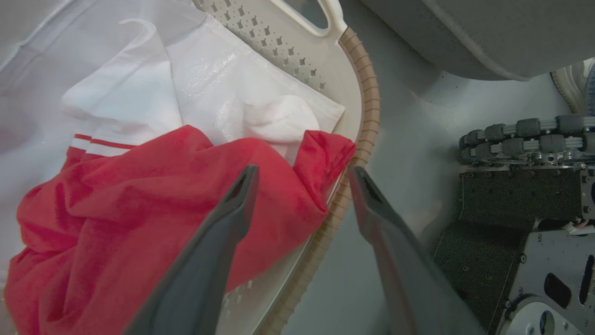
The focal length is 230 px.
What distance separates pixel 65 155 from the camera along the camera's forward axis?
0.173 meters

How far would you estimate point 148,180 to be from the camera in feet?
0.484

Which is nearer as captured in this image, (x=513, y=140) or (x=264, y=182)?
(x=264, y=182)

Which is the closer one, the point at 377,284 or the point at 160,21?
the point at 160,21

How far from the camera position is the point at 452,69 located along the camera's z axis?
295mm

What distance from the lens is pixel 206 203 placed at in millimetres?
140

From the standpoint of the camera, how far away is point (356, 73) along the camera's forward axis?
0.534 ft

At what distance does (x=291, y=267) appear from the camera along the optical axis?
136 millimetres

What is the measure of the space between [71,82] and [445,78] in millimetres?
502

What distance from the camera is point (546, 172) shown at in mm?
237

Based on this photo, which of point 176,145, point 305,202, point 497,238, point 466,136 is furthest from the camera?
point 466,136

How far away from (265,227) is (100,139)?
0.166 m

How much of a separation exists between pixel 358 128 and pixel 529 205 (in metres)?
0.243

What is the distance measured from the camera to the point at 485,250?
0.805ft

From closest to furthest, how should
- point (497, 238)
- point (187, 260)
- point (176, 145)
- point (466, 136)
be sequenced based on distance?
point (187, 260) → point (176, 145) → point (497, 238) → point (466, 136)

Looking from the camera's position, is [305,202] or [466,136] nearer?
[305,202]

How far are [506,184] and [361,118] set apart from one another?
0.810 feet

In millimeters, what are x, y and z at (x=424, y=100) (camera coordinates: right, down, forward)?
(215, -101, 381)

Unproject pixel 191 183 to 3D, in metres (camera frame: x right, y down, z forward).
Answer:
(-0.071, 0.016, 0.148)

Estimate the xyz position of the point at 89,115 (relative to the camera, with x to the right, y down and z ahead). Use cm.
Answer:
(-17.0, -3.6, 17.5)

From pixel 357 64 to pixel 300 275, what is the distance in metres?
0.144

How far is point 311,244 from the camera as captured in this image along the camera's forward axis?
13.7 centimetres

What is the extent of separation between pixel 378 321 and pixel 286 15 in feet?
1.290
